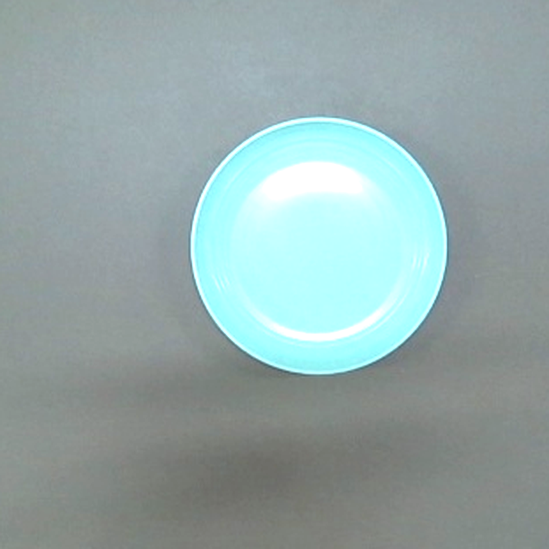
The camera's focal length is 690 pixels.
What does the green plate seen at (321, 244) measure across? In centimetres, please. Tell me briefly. Looks like 19.9 centimeters.
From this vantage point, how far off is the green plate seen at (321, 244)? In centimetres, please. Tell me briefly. Looks like 54.5 centimeters.
